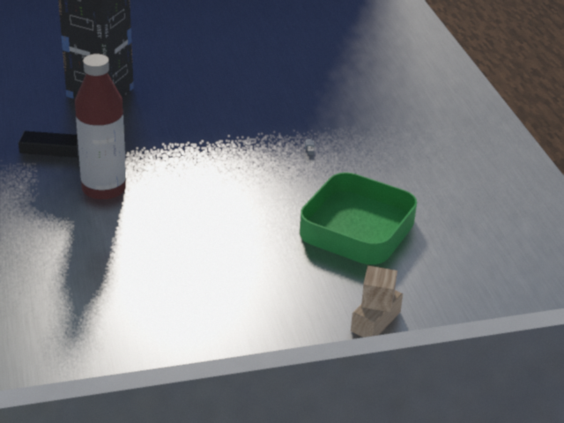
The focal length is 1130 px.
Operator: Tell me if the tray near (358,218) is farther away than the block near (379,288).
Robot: yes
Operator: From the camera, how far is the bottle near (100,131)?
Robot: 1.39 metres
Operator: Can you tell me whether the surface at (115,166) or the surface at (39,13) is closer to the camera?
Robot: the surface at (115,166)
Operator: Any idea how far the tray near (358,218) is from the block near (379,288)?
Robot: 0.21 metres
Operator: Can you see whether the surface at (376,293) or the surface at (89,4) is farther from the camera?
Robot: the surface at (89,4)
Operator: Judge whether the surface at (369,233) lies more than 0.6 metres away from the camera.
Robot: yes
